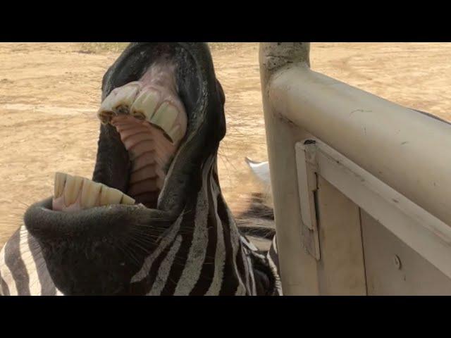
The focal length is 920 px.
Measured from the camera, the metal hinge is 92.5 cm away.
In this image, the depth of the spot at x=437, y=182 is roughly 64.5 cm.
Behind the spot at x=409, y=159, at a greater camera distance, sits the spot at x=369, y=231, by 23.8 cm.
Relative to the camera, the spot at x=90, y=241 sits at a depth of 81.2 cm.
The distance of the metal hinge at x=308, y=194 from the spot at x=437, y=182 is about 28.8 cm.
